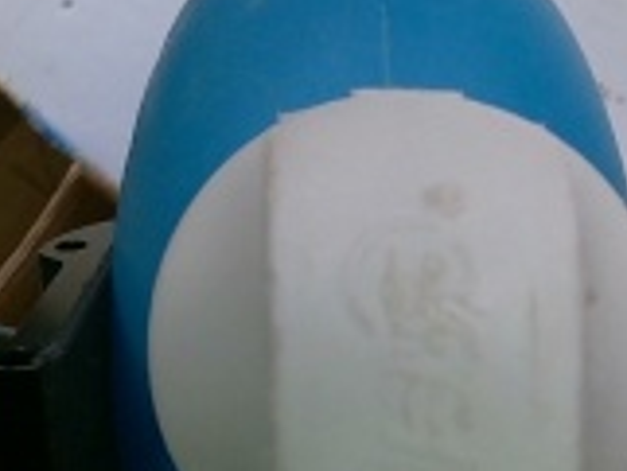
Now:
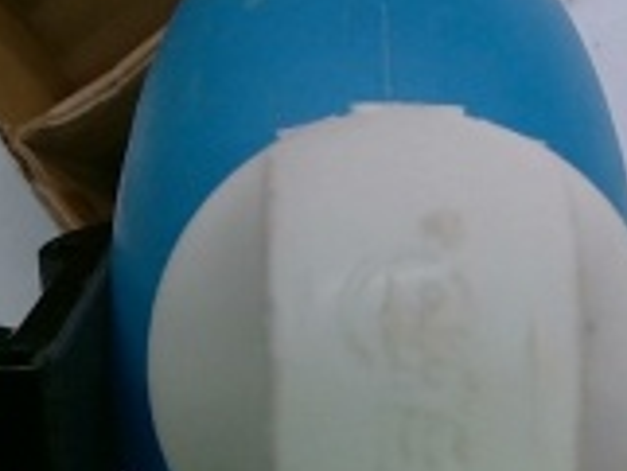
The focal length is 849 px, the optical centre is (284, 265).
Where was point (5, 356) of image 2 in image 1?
on the gripper
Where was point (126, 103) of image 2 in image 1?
out of view
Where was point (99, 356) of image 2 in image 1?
on the gripper
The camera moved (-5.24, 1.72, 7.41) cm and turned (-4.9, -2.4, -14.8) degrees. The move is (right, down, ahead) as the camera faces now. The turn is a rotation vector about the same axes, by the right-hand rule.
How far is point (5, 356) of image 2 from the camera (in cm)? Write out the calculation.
Same point in image 1: it moves with the camera, so can't triangulate
Depth ≈ 7.8 cm
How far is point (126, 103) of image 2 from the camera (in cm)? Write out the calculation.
Same point in image 1: out of view, so can't triangulate
Depth ≈ 20.6 cm
